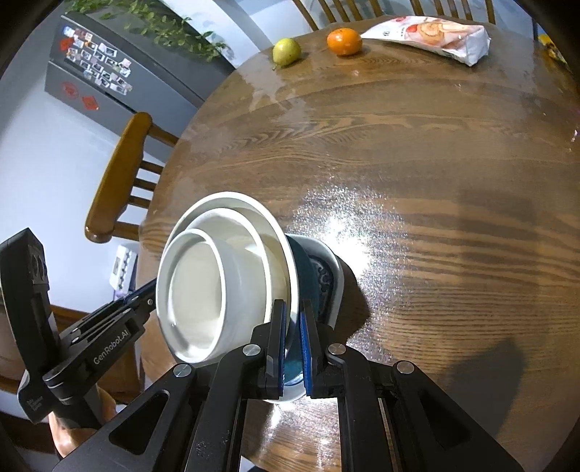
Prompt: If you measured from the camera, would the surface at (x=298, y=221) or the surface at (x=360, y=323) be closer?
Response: The surface at (x=360, y=323).

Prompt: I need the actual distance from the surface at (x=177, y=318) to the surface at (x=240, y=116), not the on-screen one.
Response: About 36.2 centimeters.

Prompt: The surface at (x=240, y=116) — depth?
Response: About 35.6 centimeters.

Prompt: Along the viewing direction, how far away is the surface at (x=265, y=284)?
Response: About 12.3 centimeters.

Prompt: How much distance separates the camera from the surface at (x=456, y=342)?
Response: About 12.4 centimeters.

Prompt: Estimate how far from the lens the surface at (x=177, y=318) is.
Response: About 14.8 centimeters.

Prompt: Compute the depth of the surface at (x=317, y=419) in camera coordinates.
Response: About 15.7 centimeters.

